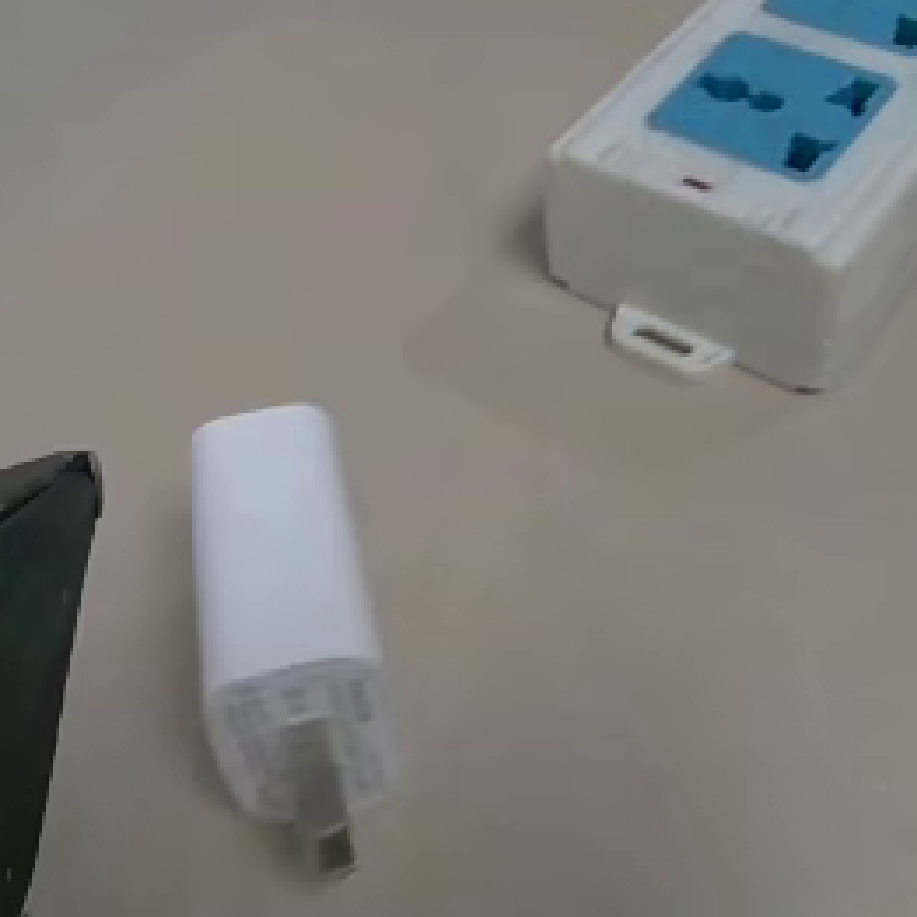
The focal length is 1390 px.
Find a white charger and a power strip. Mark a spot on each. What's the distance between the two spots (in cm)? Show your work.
White charger: pixel (288, 628), depth ≈ 19.1 cm
Power strip: pixel (754, 197), depth ≈ 23.6 cm
Difference in the image plane ≈ 10.0 cm
Depth difference = 23.6 − 19.1 = 4.5 cm
Straight-line distance = √(difference in the image plane² + depth difference²) = √(10.0² + 4.5²) = 11.0 cm
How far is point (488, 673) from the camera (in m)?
0.223
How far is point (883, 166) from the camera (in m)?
0.239
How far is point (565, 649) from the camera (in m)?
0.225
